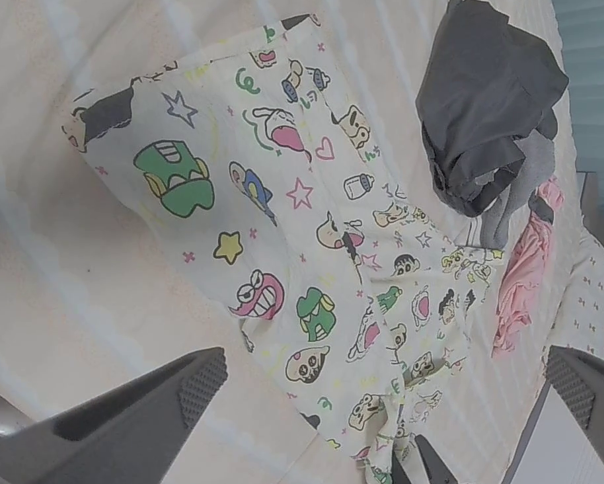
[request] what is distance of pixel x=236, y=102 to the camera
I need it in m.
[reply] 0.251 metres.
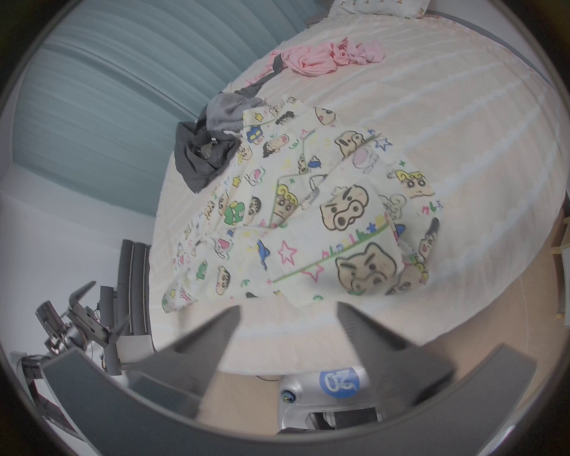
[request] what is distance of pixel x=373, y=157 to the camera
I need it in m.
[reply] 0.173 metres.
